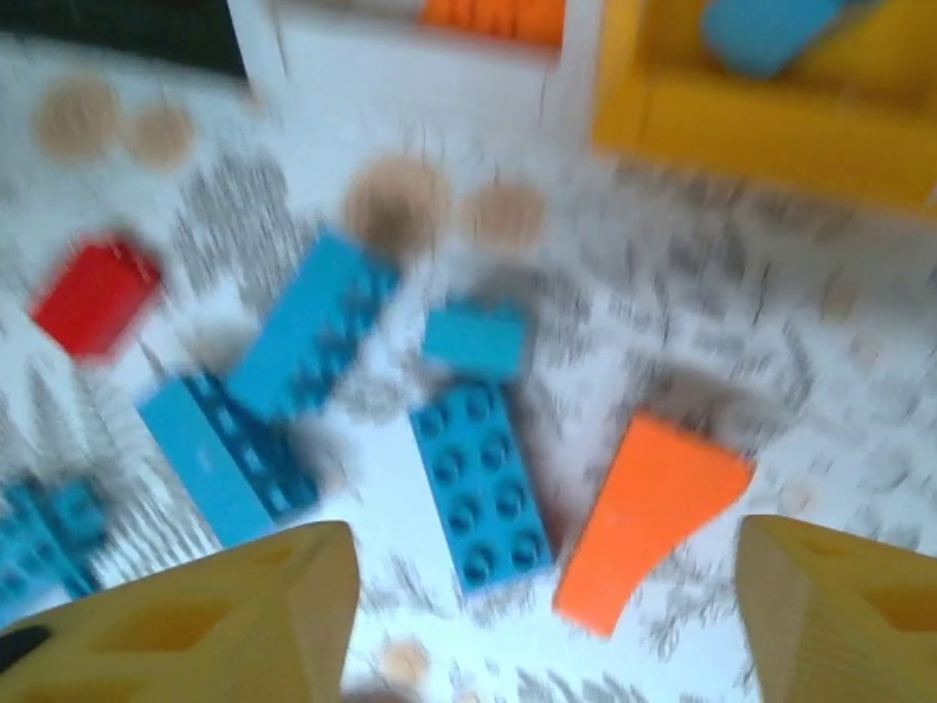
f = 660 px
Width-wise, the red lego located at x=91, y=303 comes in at 4.4 centimetres.
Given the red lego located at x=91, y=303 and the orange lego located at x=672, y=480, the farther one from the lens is the red lego.
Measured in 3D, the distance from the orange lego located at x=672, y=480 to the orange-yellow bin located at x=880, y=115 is 12.1 centimetres.
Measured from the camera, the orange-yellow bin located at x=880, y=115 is 18.7 centimetres away.
